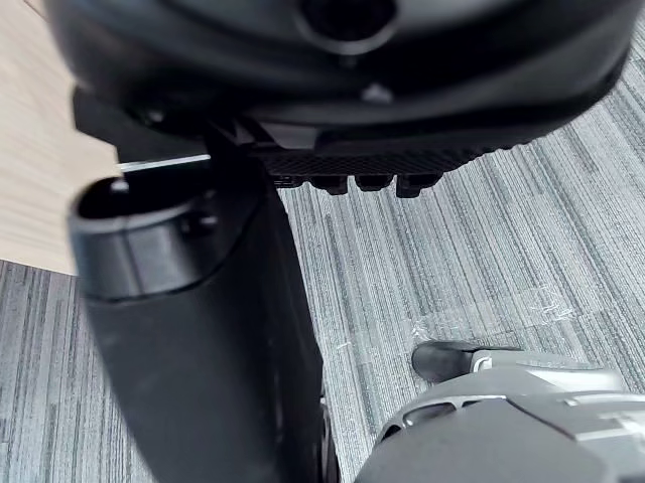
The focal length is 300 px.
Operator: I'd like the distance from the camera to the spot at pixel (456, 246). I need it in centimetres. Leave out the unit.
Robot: 60.4
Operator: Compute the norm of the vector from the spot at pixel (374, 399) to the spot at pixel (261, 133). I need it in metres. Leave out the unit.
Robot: 0.594
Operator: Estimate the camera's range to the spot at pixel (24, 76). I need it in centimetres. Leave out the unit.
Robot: 37.6
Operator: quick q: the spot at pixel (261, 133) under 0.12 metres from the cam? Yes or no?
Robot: Yes.
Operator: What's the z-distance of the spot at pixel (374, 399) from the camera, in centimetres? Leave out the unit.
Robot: 55.9
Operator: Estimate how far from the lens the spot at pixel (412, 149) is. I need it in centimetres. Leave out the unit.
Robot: 6.9
